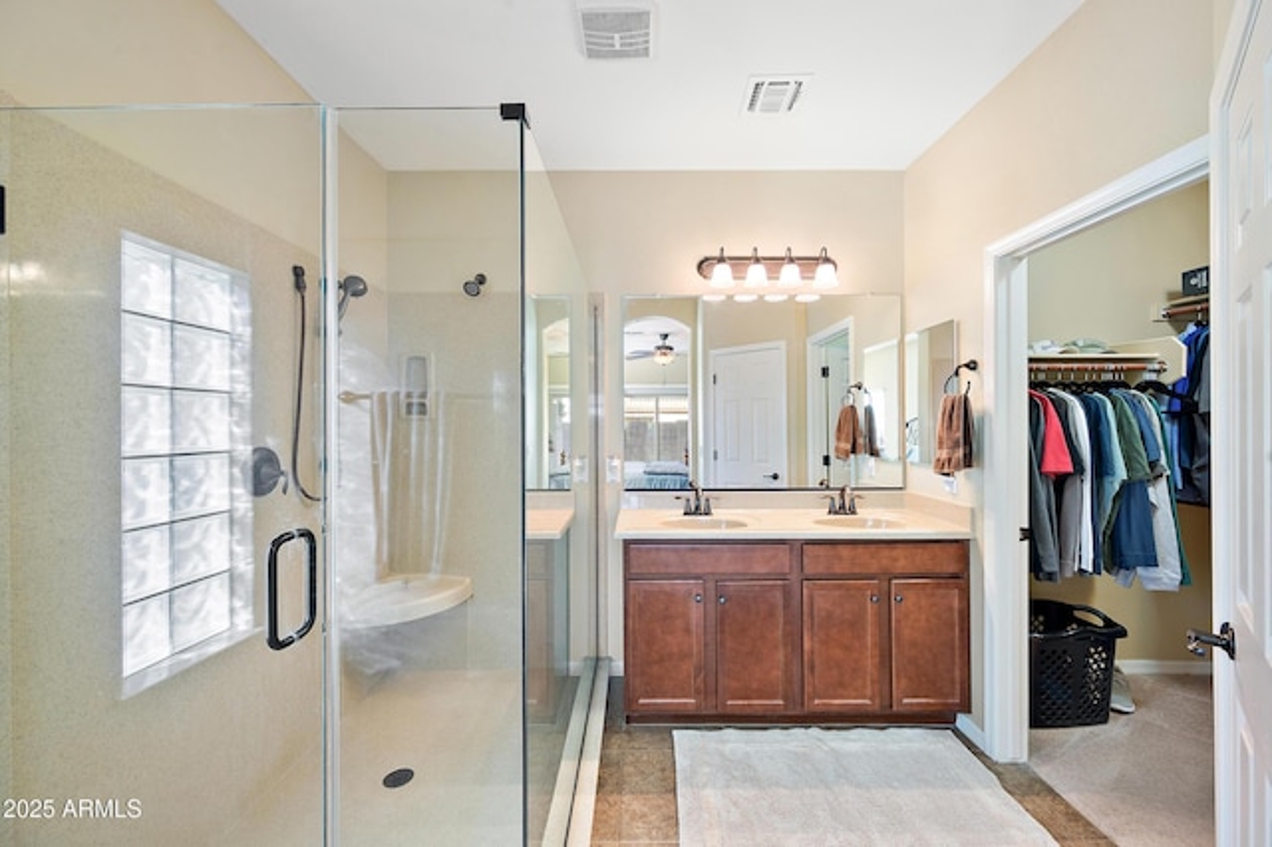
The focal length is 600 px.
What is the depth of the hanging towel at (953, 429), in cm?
246.7
